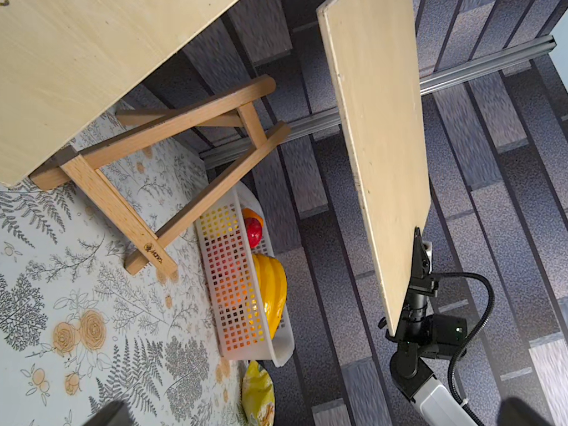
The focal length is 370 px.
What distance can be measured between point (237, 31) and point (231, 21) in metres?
0.03

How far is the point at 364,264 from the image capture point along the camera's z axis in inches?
36.04

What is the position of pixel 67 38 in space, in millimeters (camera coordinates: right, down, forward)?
(-131, -101, 237)

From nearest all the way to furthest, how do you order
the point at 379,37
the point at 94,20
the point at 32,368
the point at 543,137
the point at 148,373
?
the point at 94,20, the point at 32,368, the point at 379,37, the point at 148,373, the point at 543,137

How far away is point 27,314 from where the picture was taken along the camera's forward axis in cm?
34.1

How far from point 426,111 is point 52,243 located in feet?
2.83

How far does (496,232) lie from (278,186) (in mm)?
549

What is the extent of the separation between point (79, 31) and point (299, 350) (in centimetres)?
81.3

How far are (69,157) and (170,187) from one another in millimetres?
339

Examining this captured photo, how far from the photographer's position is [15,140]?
10.46 inches

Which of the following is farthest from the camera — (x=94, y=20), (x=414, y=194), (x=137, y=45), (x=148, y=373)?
(x=414, y=194)

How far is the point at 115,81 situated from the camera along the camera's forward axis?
28.1 cm

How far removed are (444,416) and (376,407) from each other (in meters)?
0.31

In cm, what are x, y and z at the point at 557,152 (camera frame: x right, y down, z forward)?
(66.9, -14.0, 86.4)

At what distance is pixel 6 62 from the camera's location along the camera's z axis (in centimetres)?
22.5

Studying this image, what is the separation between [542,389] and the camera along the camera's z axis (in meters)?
0.80

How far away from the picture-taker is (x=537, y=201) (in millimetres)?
857

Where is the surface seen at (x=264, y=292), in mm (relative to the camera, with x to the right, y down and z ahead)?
(-38, 155, 801)

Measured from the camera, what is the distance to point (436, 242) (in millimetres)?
889

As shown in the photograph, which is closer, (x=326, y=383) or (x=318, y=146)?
(x=326, y=383)

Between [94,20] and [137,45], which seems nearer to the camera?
[94,20]

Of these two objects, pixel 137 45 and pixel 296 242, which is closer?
pixel 137 45

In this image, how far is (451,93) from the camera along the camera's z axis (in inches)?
37.00
